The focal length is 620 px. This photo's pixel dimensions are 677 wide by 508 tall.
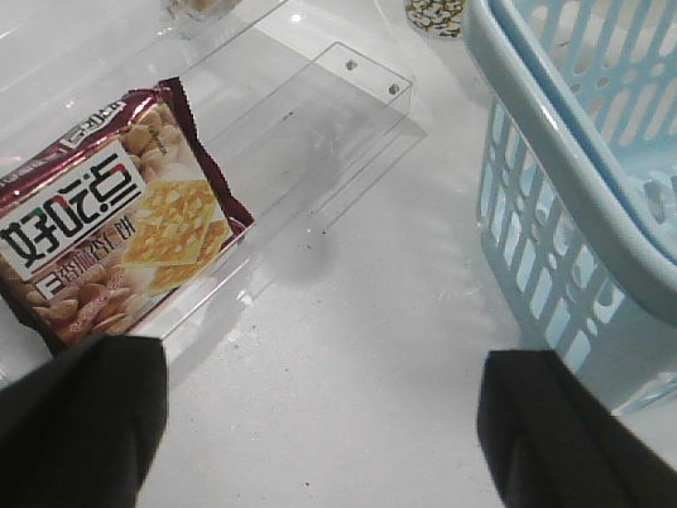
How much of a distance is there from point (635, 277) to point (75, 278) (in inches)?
10.59

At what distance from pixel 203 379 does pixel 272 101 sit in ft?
0.799

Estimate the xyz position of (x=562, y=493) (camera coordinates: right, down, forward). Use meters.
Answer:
(0.027, 0.029, 0.076)

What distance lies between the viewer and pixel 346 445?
1.179ft

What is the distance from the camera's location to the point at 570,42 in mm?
353

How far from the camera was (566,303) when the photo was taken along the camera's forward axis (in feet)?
1.053

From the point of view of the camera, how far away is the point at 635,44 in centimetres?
37.4

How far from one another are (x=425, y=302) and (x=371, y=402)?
7.7 cm

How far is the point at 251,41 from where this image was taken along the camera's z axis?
0.553 m

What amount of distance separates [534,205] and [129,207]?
21.6 centimetres

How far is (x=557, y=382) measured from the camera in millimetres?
100

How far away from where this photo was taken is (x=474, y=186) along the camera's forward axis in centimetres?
46.2

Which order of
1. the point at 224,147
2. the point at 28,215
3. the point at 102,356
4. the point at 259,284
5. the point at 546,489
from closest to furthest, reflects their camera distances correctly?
the point at 546,489 < the point at 102,356 < the point at 28,215 < the point at 259,284 < the point at 224,147

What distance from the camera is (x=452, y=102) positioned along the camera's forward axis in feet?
1.673

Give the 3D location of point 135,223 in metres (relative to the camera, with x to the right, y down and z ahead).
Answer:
(-0.114, -0.017, 0.346)

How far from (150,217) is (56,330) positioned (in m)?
0.078

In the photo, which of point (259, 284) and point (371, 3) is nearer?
point (259, 284)

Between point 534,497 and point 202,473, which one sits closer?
point 534,497

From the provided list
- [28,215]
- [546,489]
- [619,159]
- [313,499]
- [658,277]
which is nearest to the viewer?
[546,489]

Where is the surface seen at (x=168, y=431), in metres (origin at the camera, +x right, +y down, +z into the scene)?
(-0.099, 0.103, 0.364)

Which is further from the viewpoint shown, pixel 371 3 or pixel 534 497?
pixel 371 3

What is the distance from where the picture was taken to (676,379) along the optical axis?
30.7 centimetres

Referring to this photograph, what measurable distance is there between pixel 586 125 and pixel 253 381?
0.241 metres
